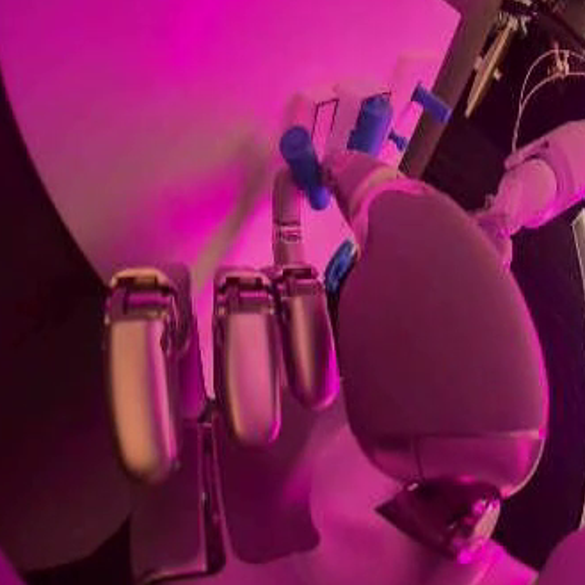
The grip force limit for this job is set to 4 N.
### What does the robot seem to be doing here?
It seems to be reaching for or handling the small blue pieces on the pale surface.

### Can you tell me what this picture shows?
Under strong pink light, a robotic hand with metallic fingers and a large rounded thumb-like part reaches toward several blue pieces on a pale surface, with another pale robotic part off to the right.

### Check which of the point at column 251, row 180 and the point at column 256, row 52 is farther from the camera. Answer in a sentence.
It's the point at column 251, row 180.

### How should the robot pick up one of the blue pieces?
Close the fingers gently around its sides and keep a steady grip so it doesn't slip or tip over.

### Which of these two is further from the camera: the point at column 351, row 48, the point at column 262, row 50? Answer in a sentence.
It's the point at column 351, row 48.

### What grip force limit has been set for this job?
The grip force limit is set to 4 N.

